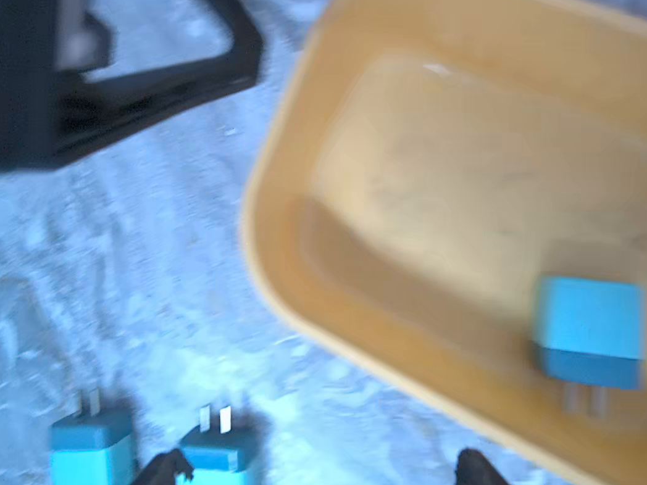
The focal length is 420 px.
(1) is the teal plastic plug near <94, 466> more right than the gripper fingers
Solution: no
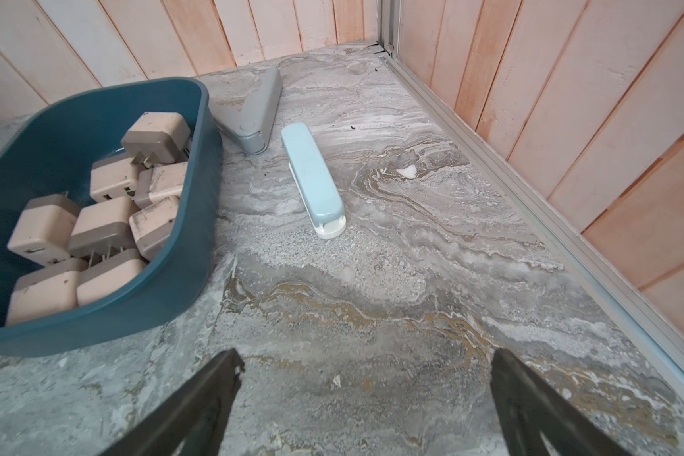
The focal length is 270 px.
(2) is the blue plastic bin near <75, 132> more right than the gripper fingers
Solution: no
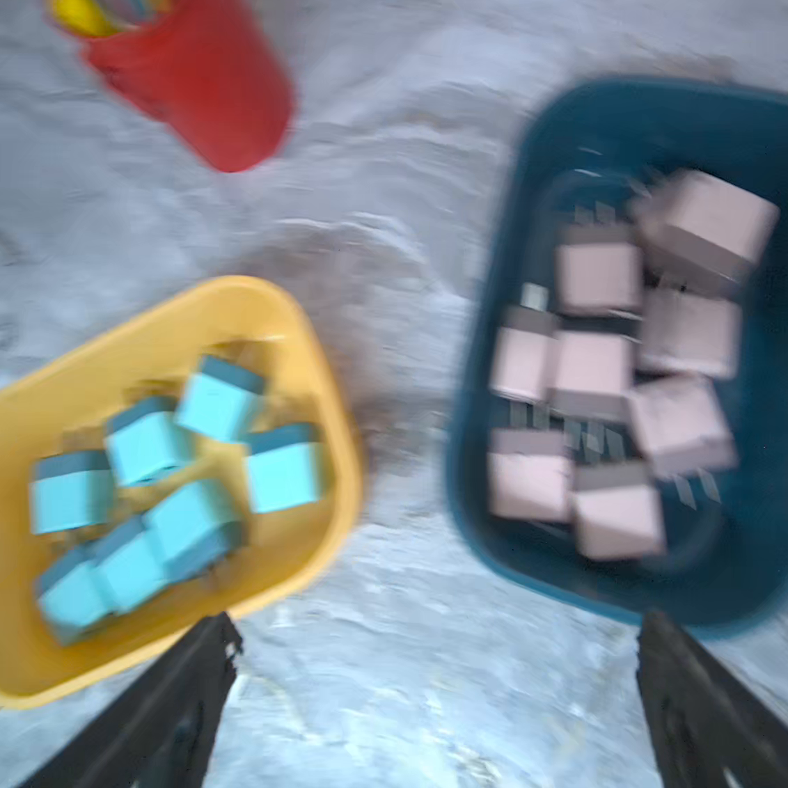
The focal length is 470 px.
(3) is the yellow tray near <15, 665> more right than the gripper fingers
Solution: no
